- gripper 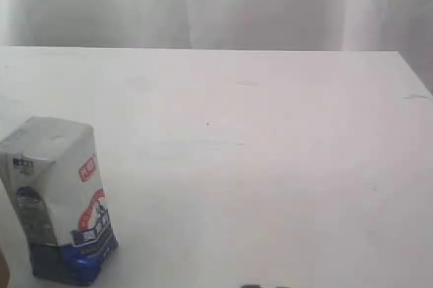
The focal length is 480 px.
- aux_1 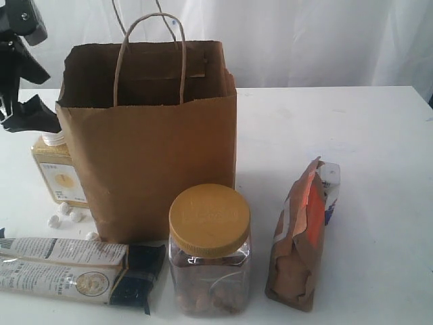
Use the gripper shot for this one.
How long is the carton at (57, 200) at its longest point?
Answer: It measures roughly 11.6 cm.
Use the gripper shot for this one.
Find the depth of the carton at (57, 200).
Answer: It's about 29.8 cm away.
